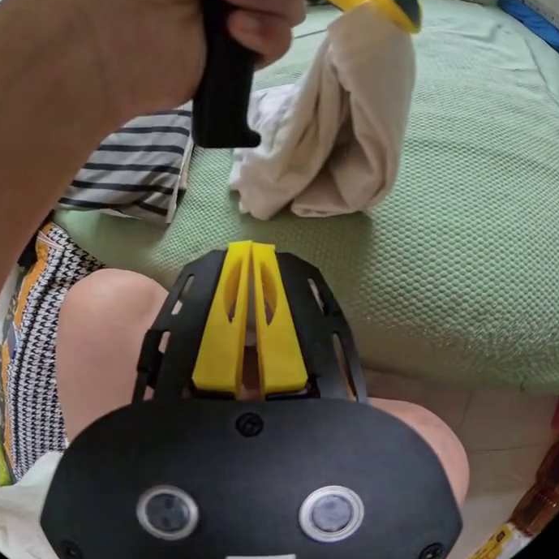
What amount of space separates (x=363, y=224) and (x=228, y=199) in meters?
0.190

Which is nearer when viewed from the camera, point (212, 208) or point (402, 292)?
point (402, 292)

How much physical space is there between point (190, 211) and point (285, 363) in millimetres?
333

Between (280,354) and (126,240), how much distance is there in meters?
0.457

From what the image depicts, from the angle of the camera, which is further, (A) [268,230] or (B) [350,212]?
(A) [268,230]

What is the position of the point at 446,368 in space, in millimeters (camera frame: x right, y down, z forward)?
(181, 100, 201)

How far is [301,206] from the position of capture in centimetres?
23.2

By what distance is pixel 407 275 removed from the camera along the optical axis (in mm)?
205

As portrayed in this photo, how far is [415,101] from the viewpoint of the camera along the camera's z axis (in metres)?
0.236

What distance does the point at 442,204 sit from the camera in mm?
201

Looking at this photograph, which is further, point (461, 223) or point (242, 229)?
point (242, 229)

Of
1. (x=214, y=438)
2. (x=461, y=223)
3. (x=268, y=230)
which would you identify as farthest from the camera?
(x=268, y=230)

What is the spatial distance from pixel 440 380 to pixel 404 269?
13.8 centimetres

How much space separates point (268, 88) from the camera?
0.343 m

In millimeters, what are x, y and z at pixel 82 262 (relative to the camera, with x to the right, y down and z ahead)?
(-617, -36, 544)

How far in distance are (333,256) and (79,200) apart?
42.1 centimetres

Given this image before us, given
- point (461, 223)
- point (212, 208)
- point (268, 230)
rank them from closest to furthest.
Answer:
1. point (461, 223)
2. point (268, 230)
3. point (212, 208)

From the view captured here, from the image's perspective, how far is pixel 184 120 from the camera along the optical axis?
29.8 cm

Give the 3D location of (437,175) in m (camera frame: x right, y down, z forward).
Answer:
(0.185, -0.112, 0.209)

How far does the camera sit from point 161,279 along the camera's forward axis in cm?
35.5

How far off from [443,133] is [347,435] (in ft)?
1.111

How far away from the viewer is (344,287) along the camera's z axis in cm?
22.9

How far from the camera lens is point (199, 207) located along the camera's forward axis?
0.328 metres
